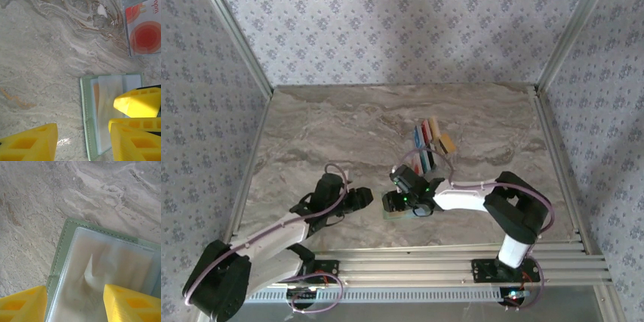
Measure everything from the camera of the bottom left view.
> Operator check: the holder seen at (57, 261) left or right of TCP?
left
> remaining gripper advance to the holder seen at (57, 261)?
about 3 cm
